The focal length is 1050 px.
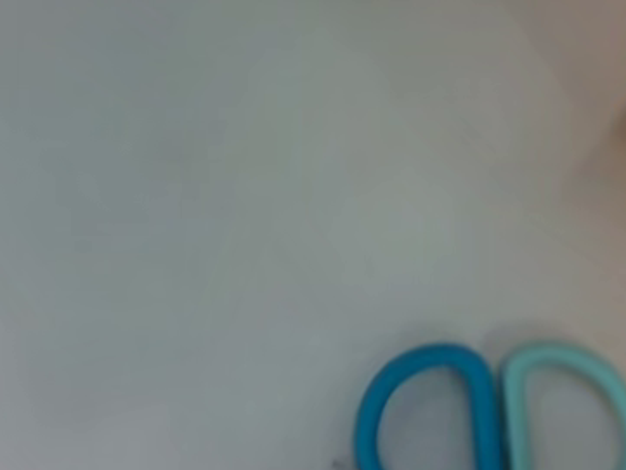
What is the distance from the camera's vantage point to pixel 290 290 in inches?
8.14

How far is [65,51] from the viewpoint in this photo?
0.217m

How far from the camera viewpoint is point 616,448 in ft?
0.662

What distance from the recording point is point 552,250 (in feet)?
0.687

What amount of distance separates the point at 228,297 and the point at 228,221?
0.015 m

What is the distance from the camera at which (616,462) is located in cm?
20.1

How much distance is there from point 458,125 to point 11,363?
0.100 m

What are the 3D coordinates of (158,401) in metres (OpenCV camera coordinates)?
(-0.030, 0.032, 0.202)

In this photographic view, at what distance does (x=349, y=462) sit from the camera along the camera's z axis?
0.200 meters

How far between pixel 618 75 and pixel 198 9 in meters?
0.088

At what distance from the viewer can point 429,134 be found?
214mm

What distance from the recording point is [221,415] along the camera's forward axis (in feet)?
0.661

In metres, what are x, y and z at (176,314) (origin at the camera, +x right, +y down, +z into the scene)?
(-0.027, 0.016, 0.205)

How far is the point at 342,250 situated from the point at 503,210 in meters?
0.033

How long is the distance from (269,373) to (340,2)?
0.079m

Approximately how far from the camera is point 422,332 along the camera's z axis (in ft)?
0.675

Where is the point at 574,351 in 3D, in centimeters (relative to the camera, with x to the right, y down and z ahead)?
(5.0, 2.2, 20.2)

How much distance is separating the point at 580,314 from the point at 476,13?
66mm
